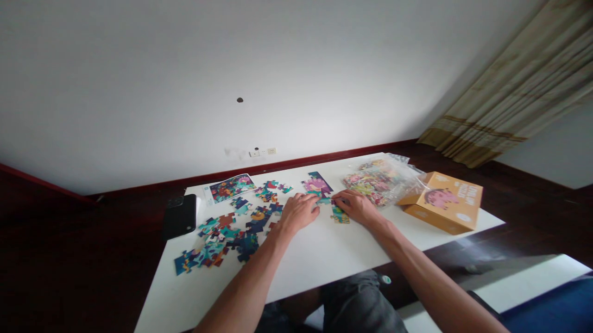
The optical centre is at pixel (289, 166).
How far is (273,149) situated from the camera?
56.94 inches

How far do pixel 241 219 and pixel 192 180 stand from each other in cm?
142.3

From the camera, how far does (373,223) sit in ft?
1.191

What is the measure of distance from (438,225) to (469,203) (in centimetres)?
12.3

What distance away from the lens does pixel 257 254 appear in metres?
0.310

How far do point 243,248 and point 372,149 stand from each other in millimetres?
2214

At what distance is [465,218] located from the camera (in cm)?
35.4

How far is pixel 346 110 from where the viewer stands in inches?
52.89

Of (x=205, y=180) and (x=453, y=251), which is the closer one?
(x=453, y=251)

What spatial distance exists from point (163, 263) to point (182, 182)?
1.428 meters

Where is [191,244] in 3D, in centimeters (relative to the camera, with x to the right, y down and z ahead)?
(-26.1, 27.9, 38.4)

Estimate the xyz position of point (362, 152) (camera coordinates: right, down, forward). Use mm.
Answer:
(1025, -241, 1993)

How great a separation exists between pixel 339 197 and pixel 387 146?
85.00 inches

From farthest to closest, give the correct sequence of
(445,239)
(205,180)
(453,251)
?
(205,180), (453,251), (445,239)

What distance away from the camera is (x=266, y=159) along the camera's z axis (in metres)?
1.556

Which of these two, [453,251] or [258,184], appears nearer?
[258,184]

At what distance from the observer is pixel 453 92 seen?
4.422 ft

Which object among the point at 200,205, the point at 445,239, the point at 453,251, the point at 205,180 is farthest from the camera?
the point at 205,180

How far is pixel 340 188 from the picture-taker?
0.520 meters

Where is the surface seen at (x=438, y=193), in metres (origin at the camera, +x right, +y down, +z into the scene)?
(0.436, 0.108, 0.416)

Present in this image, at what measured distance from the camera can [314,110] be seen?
123.7cm

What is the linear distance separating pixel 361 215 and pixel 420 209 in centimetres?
16.7

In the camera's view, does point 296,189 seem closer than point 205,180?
Yes
